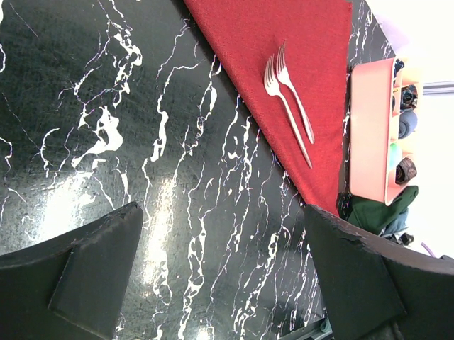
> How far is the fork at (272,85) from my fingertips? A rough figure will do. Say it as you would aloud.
twenty-nine centimetres
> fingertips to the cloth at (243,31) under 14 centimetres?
no
